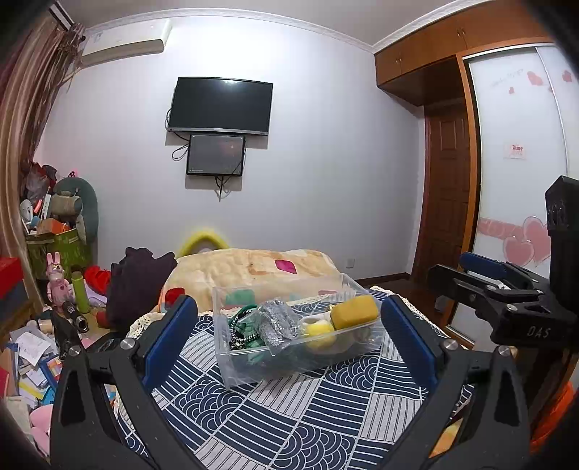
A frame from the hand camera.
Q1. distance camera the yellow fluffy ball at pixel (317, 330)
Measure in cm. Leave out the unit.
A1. 27.0

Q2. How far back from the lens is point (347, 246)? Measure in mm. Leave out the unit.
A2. 1992

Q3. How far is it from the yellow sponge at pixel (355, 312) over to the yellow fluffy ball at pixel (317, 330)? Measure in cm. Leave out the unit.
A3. 5.6

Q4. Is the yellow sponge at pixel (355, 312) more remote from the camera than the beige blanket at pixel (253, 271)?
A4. no

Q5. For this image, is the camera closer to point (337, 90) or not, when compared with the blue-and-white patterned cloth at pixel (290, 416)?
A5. no

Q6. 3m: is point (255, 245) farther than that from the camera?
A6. no

